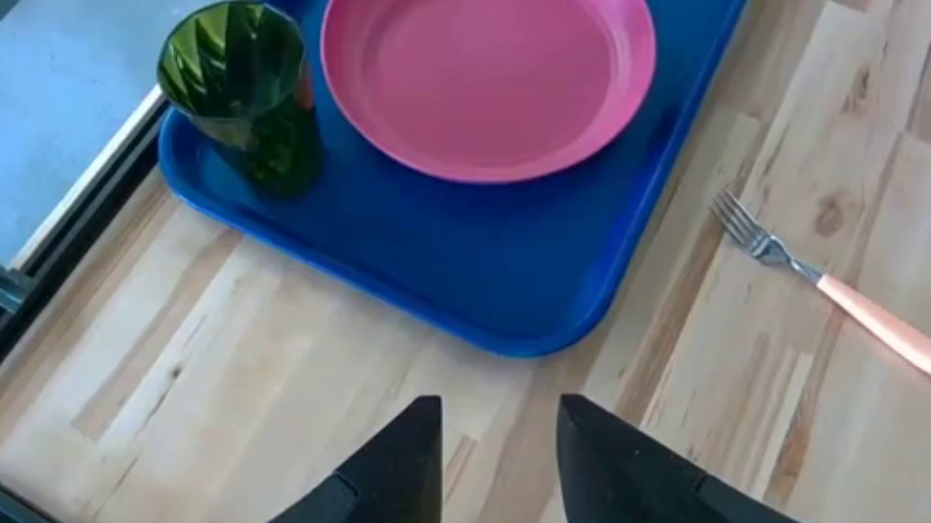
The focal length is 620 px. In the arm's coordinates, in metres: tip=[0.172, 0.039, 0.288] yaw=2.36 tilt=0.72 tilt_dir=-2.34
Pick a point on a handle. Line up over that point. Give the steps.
Handle: pixel (924, 352)
Going straight down, the gripper lands at: (474, 520)
Error right in the picture ≈ 0.312 m
Error up in the picture ≈ 0.109 m
Picture right, in the arm's axes = (cos(yaw), sin(yaw)) = (cos(2.36), sin(2.36)) = (-0.710, 0.704)
Picture up, in the arm's axes = (-sin(yaw), cos(yaw)) = (-0.704, -0.710)
Move = error right * picture right + error up * picture up = 0.312 * (-0.710, 0.704) + 0.109 * (-0.704, -0.710) = (-0.298, 0.142) m
New position = tip + move = (0.172, 0.039) + (-0.298, 0.142) = (-0.126, 0.181) m
Length of the move = sqrt((-0.298)^2 + 0.142^2) = 0.330 m
Lined up before moving (within 0.02 m)? 0.330 >= 0.02, so no
